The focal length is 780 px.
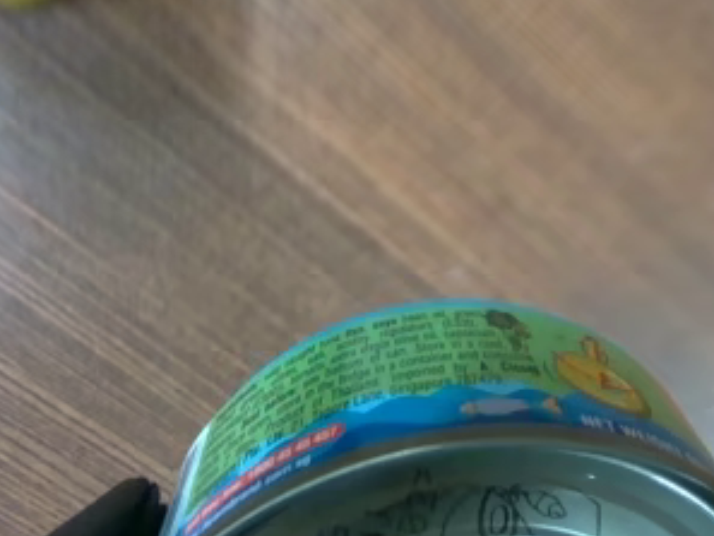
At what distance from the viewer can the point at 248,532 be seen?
0.251ft

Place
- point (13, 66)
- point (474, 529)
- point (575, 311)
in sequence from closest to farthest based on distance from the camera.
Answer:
point (474, 529) < point (13, 66) < point (575, 311)

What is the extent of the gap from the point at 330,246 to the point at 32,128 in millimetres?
74

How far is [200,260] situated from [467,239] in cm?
6.8

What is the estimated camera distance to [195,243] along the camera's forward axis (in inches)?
7.91

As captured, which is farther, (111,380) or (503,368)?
(111,380)

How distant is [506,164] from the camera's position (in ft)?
0.67

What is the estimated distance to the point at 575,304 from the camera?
0.21 m

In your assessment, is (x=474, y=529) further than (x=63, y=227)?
No

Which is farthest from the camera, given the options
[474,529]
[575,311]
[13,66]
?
[575,311]

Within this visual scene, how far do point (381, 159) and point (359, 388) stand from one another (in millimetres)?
124

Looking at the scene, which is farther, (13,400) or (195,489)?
(13,400)

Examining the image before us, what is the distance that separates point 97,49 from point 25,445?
0.10 meters

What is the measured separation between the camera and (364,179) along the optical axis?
0.20 meters

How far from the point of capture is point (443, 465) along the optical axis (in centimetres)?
7.4

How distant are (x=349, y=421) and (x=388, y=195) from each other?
0.421ft

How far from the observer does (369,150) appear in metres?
0.20

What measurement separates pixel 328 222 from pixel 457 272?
1.45 inches

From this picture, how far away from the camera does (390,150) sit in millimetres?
200

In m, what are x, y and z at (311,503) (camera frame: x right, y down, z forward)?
(-0.004, 0.022, 0.075)

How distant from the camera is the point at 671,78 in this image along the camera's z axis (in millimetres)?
203

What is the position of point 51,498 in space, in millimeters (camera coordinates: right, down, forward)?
(-74, 57, 209)

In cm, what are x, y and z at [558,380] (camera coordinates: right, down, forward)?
(2.2, 1.2, 8.3)
